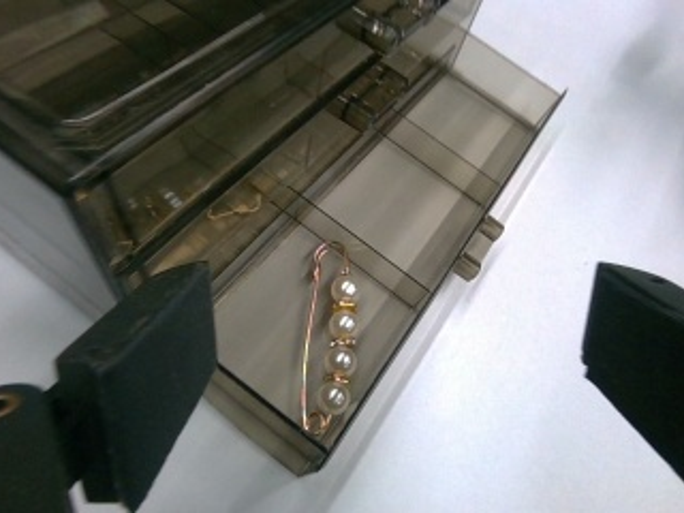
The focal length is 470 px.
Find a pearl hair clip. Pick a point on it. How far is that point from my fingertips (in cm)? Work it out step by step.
Where the fingertips would meet: pixel (398, 287), depth ≈ 11.4 cm
Pearl hair clip: pixel (332, 398), depth ≈ 17.1 cm
Forward = object depth - fingertip depth = 17.1 - 11.4 = 5.7 cm
Right of the fingertips ≈ -2.0 cm
Down from the fingertips ≈ 4.5 cm
Straight-line distance = sqrt(forward^2 + right^2 + down^2) = sqrt(5.7^2 + (-2.0)^2 + 4.5^2) = 7.5 cm
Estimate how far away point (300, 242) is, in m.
0.202
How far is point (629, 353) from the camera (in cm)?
8.0
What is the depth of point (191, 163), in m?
0.106
